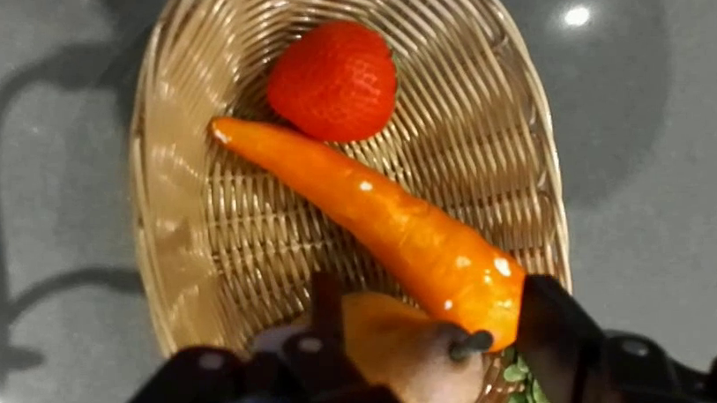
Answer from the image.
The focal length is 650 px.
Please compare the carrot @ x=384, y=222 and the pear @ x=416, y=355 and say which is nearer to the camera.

The pear is nearer.

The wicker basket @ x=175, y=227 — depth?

Roughly 21.7 cm from the viewpoint.

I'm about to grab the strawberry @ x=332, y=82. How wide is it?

Around 4.6 cm, I'd say.

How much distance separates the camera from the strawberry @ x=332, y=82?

It's about 22.6 cm away.

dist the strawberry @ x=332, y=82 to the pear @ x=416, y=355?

roughly 10.2 cm

